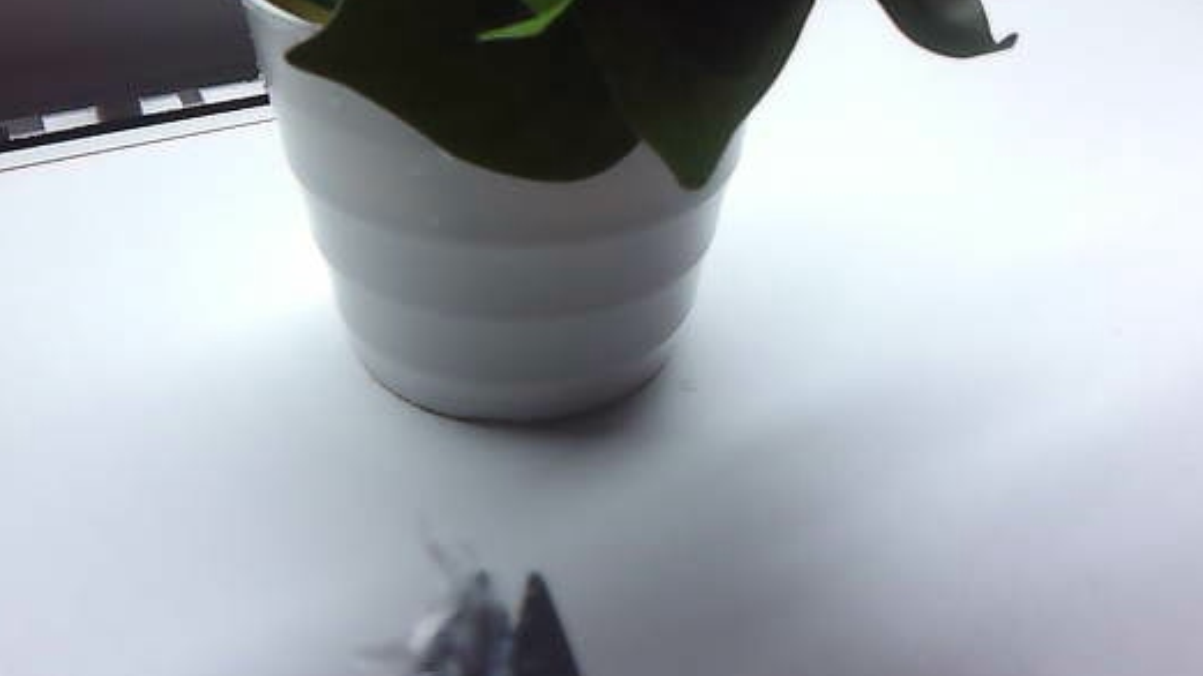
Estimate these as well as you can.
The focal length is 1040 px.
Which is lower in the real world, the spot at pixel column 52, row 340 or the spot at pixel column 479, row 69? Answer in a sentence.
The spot at pixel column 52, row 340 is lower.
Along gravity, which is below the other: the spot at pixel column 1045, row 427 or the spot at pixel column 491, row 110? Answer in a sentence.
It's the spot at pixel column 1045, row 427.
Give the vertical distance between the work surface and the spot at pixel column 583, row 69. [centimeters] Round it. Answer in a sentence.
Its height is 15 centimeters.
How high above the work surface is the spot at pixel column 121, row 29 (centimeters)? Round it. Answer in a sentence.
Its height is 2 centimeters.
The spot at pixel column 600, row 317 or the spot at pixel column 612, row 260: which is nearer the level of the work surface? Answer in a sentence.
The spot at pixel column 600, row 317 is lower.
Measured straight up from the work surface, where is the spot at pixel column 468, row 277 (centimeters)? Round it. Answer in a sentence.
Its height is 6 centimeters.
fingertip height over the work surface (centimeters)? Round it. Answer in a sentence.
The drop is 15 centimeters.
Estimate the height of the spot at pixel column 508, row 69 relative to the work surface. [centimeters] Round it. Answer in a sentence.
It's 15 centimeters up.
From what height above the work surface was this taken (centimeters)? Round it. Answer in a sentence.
The camera is at 23 centimeters.
